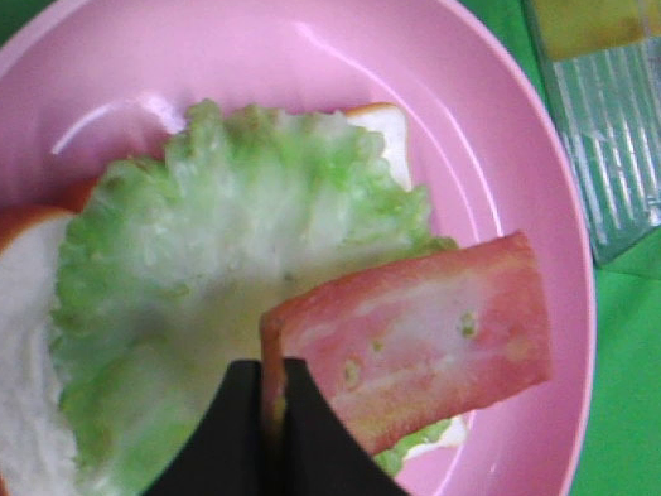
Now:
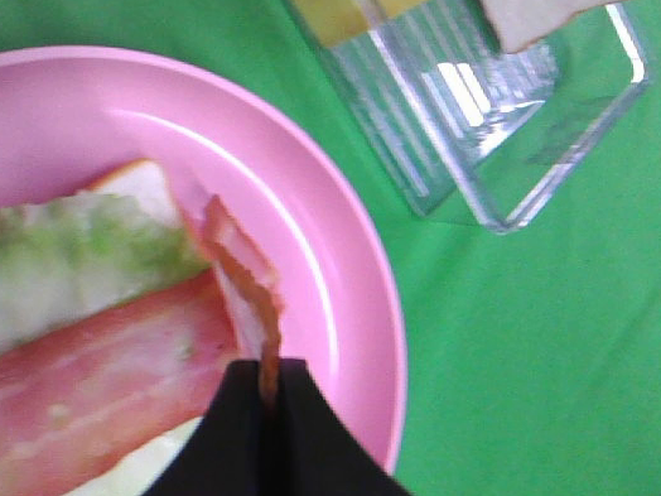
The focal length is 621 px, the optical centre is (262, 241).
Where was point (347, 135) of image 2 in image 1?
hidden
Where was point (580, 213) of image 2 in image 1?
out of view
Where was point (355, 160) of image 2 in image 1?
hidden
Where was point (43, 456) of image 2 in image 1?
hidden
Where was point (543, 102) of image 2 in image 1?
out of view
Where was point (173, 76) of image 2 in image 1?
[449, 22]
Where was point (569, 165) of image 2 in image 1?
out of view
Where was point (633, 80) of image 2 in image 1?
out of view
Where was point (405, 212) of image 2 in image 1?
hidden
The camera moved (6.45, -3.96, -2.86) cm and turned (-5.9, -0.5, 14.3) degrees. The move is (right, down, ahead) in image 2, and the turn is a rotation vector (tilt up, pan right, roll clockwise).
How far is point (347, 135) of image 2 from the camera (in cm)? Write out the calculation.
Match in image 1: hidden, so can't triangulate
Estimated depth ≈ 27.0 cm
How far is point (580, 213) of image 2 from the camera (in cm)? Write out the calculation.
Match in image 1: out of view, so can't triangulate
Estimated depth ≈ 34.3 cm
